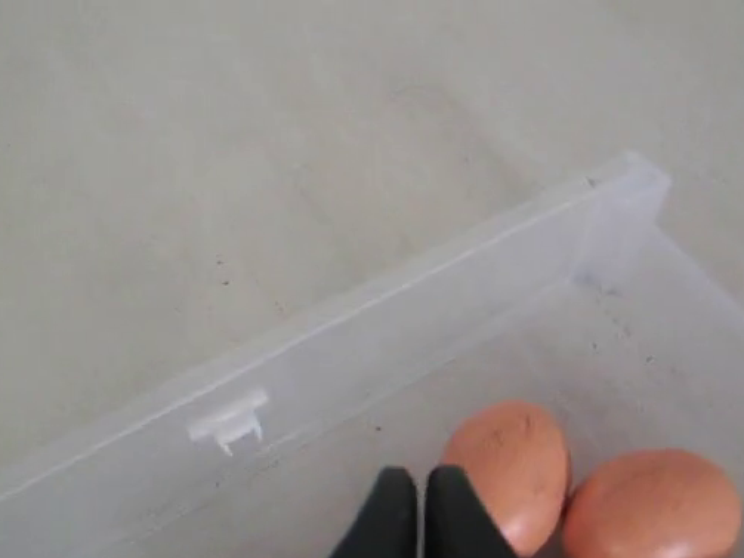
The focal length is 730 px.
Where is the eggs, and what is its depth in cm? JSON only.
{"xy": [651, 517], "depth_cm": 22.5}
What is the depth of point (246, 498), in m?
0.273
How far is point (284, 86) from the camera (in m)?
0.409
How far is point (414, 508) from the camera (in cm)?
10.2
